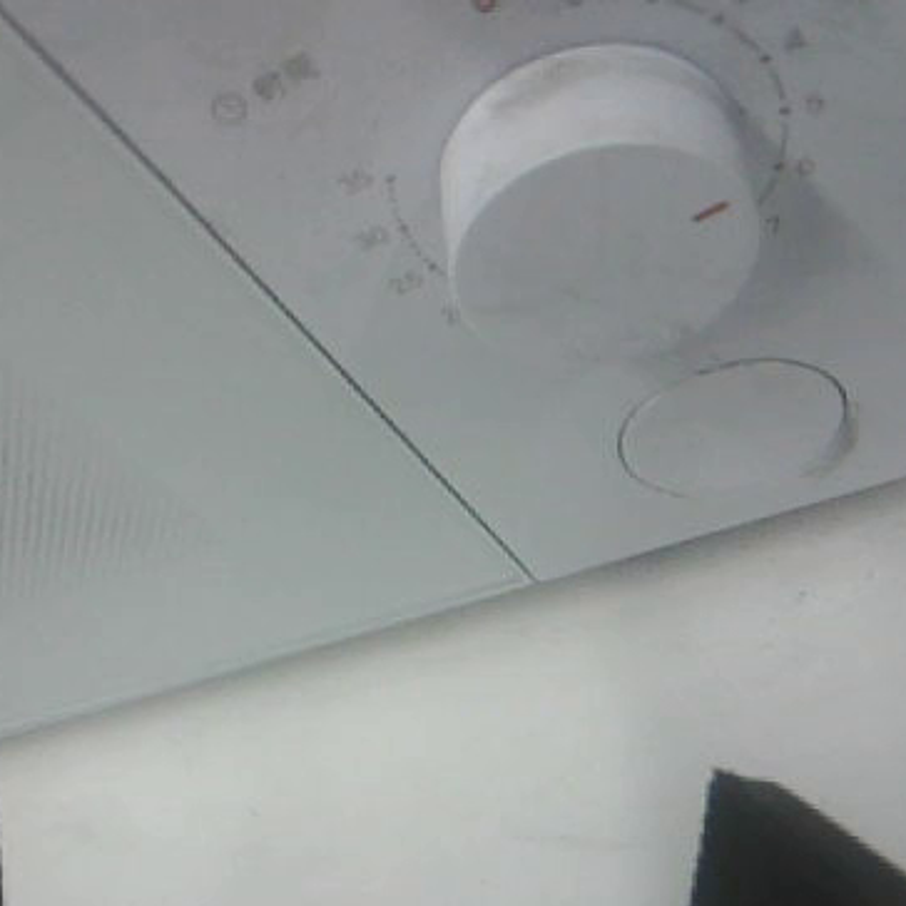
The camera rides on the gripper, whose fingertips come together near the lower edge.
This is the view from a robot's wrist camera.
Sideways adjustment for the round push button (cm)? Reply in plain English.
The sideways correction needed to align the end effector with the round push button is 6.5 centimetres right.
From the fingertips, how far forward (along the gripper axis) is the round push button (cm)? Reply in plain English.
Counting only the direction the gripper points, the round push button is ahead of the jaw tips by 9.1 centimetres.
